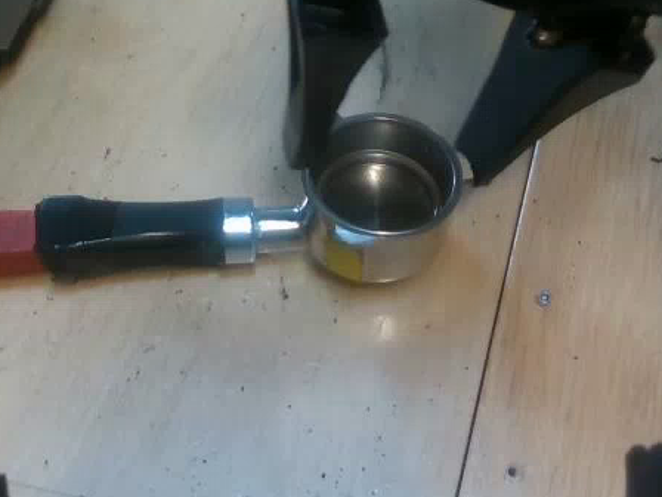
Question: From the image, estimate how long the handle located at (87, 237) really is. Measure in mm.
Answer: 80mm

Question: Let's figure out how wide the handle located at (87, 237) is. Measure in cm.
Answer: 2.4cm

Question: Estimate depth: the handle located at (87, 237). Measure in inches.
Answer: 13.2in

